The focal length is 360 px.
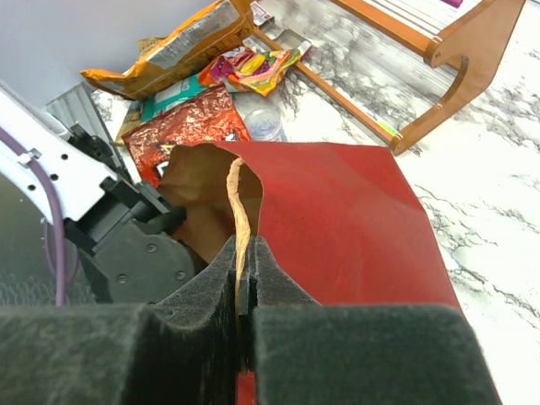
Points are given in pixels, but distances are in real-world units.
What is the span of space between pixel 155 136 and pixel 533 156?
1.706 feet

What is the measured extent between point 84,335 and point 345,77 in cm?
63.5

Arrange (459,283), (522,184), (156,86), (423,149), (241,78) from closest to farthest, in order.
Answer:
1. (459,283)
2. (522,184)
3. (423,149)
4. (241,78)
5. (156,86)

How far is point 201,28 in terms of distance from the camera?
0.53 meters

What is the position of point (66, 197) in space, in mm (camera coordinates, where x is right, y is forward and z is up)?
(-161, 282, 4)

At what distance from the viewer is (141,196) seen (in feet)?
0.99

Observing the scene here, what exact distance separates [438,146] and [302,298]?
49.8 cm

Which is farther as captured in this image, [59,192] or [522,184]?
[522,184]

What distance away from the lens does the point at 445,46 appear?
38.8 cm

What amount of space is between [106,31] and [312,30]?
418 mm

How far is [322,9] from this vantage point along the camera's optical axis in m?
0.70

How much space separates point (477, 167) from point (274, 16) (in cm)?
46.6

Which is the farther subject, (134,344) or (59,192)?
(59,192)

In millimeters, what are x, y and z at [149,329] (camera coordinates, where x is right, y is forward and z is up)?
(-11, 33, -12)

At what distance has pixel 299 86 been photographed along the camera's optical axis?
62.4cm

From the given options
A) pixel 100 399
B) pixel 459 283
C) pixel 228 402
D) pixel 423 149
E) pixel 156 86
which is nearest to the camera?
pixel 100 399

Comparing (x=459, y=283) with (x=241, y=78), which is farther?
(x=241, y=78)

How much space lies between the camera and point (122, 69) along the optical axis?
2.624 feet

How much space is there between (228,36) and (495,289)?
0.53 meters

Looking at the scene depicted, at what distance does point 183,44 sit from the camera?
542mm

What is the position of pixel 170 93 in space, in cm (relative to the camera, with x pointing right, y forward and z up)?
(-17.7, 63.4, 19.3)

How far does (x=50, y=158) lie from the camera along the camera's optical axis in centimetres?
27.4

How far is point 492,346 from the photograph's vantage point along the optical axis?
0.39 m
